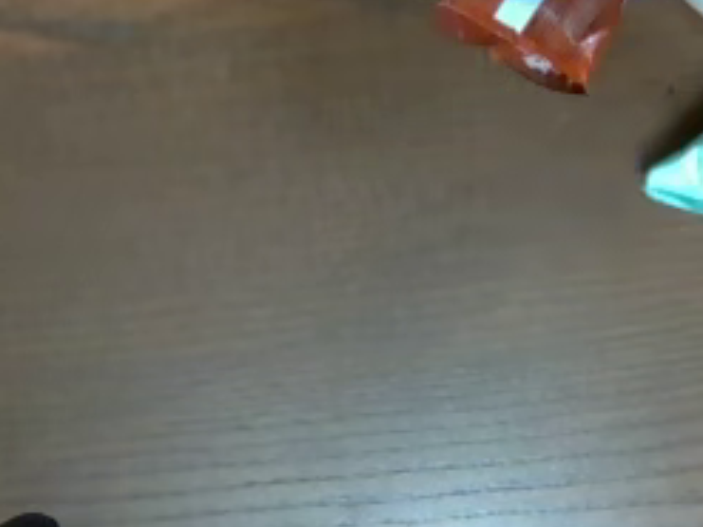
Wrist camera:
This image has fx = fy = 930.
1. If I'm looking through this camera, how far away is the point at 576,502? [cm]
It's about 28.8cm away.
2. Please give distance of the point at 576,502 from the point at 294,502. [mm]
About 88mm apart.
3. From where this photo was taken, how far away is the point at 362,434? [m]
Roughly 0.289m.
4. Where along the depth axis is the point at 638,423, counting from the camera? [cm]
That's 28.6cm.
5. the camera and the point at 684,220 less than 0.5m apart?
yes
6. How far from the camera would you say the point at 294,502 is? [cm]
Around 29.1cm.
